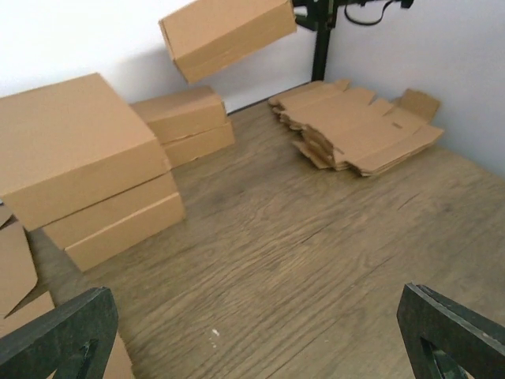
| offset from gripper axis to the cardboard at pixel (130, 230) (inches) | left: 7.8, down: 7.4 |
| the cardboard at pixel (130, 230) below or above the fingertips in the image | above |
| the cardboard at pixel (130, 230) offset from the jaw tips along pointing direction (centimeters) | 34.1 |
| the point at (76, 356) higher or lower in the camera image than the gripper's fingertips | lower |
